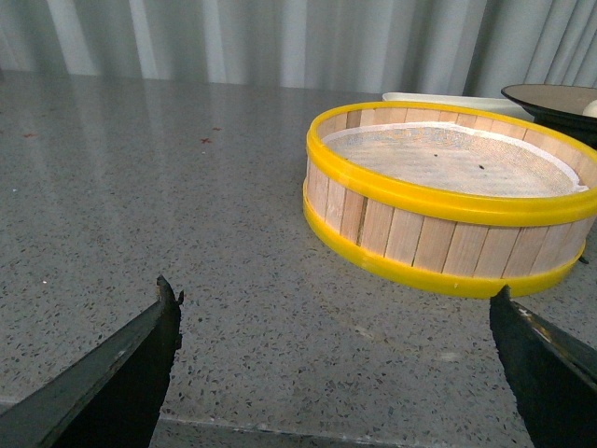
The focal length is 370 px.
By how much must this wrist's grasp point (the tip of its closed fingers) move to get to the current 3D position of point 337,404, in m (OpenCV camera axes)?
(0.007, 0.059, 0.063)

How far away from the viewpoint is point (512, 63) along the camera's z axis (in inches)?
26.63

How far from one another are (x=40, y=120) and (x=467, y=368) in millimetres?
570

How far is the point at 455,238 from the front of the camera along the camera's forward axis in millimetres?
209

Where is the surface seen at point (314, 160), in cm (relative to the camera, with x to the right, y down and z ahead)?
(1.1, -4.7, 25.5)

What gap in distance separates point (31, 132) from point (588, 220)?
56.7cm

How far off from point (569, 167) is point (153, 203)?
1.108 ft

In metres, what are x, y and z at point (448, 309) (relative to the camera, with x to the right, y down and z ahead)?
(0.089, 0.047, 0.219)

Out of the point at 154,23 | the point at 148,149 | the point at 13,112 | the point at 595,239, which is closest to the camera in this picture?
the point at 595,239

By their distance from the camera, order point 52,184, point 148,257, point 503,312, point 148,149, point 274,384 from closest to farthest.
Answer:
1. point 503,312
2. point 274,384
3. point 148,257
4. point 52,184
5. point 148,149

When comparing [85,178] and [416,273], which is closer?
[416,273]

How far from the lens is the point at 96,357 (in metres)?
0.072

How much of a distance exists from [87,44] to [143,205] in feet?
1.953

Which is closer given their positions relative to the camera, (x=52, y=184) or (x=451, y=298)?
(x=451, y=298)

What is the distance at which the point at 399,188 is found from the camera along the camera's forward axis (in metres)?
0.210

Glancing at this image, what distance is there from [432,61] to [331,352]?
0.681 metres

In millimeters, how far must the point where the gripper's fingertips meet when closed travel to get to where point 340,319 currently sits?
112

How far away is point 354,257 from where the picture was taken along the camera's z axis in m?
0.246

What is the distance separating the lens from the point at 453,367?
0.604 ft

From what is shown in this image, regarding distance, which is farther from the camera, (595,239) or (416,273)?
(595,239)

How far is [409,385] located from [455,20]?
68.6cm

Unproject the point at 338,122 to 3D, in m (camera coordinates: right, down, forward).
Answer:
(0.038, -0.100, 0.350)

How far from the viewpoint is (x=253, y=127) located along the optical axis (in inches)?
19.84

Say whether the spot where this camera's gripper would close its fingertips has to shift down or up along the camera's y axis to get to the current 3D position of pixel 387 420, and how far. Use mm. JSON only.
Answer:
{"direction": "down", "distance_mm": 64}

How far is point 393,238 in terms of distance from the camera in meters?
0.224

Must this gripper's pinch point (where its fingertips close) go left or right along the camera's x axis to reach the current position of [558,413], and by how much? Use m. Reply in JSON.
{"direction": "right", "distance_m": 0.044}

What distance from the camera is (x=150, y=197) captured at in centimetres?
32.0
